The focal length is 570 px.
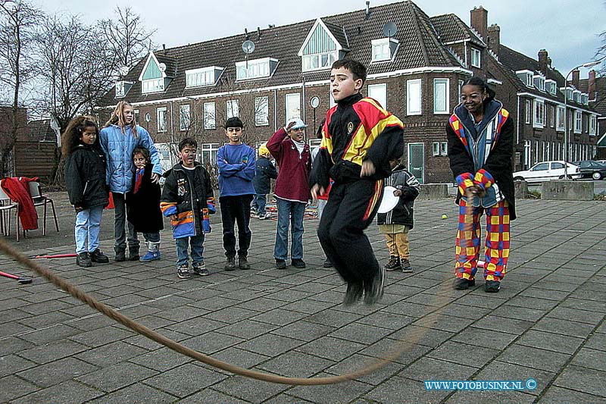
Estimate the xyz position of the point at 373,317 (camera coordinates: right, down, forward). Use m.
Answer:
(0.61, 1.00, 4.96)

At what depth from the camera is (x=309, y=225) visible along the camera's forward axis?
1175cm

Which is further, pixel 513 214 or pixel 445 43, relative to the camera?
pixel 445 43

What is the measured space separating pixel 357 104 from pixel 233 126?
309 centimetres

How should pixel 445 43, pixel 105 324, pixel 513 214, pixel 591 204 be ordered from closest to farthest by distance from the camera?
pixel 105 324 → pixel 513 214 → pixel 591 204 → pixel 445 43

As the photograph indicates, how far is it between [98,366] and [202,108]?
133ft

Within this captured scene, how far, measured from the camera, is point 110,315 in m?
2.36

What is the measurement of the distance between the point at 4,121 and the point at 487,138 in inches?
974

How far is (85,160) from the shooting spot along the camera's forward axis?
7.62 meters

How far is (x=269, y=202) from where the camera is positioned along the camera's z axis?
17.4 metres

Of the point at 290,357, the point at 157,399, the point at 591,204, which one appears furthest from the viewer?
the point at 591,204

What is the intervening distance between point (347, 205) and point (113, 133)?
4854mm

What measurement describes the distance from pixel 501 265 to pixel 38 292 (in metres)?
4.84

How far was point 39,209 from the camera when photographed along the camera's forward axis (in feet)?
52.3

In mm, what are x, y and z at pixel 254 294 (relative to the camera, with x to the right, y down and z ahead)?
(-503, 951, 5895)

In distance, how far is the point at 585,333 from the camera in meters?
4.42

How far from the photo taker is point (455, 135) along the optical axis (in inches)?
232

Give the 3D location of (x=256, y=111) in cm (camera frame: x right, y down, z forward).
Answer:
(-287, -555, 3525)

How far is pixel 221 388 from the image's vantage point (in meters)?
3.46

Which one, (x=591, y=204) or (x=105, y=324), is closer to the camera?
(x=105, y=324)

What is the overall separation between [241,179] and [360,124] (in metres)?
3.07

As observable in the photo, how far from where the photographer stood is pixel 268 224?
12.3 metres

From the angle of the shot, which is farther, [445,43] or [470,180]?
[445,43]
